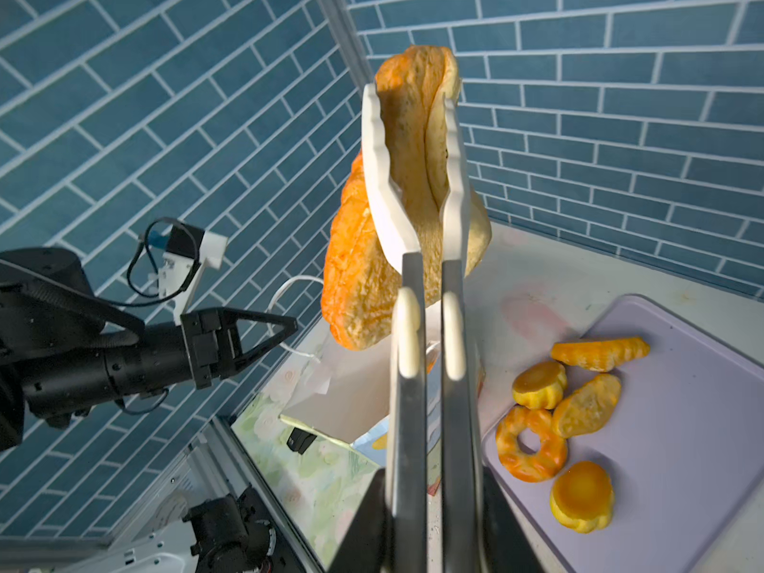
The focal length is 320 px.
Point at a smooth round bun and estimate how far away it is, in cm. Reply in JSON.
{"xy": [581, 500], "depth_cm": 41.3}
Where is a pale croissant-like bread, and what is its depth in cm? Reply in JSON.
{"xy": [419, 76], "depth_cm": 15.3}
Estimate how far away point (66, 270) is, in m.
0.229
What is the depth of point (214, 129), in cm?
54.8
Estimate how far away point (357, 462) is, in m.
0.587
